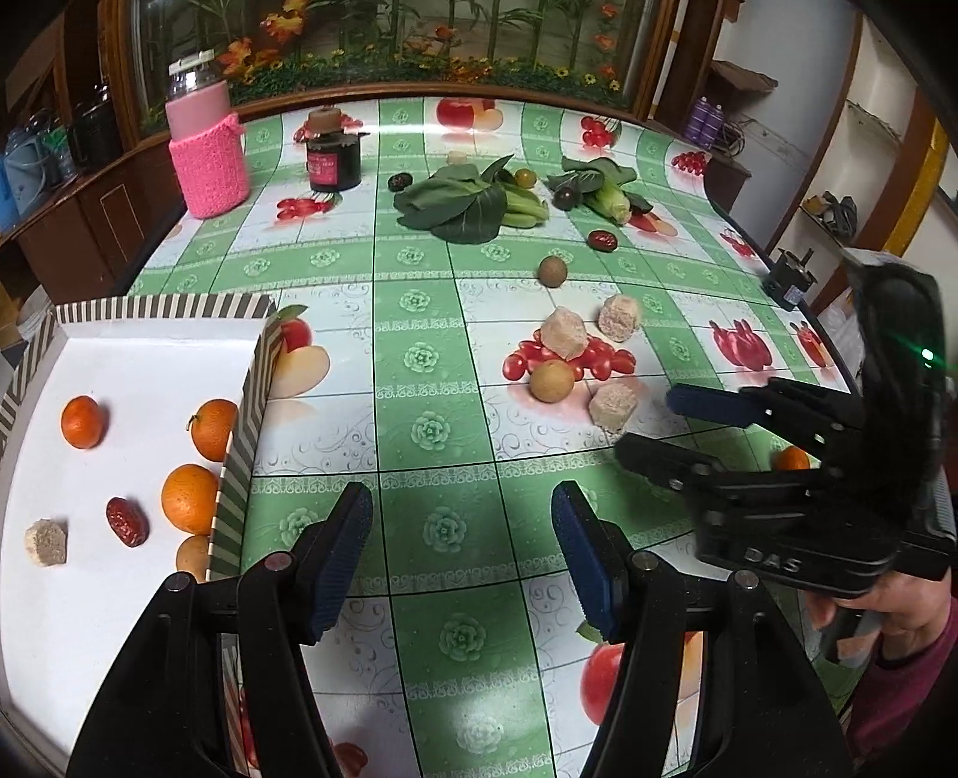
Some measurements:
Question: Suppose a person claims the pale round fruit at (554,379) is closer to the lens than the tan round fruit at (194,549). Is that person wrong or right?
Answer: wrong

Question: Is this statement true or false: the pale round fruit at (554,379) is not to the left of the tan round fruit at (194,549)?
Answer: true

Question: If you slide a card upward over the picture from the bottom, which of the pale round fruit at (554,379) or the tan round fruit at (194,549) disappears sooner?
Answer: the tan round fruit

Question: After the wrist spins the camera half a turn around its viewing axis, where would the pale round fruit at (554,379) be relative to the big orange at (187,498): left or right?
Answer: left

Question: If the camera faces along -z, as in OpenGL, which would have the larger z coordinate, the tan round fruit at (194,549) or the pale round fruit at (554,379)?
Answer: the tan round fruit

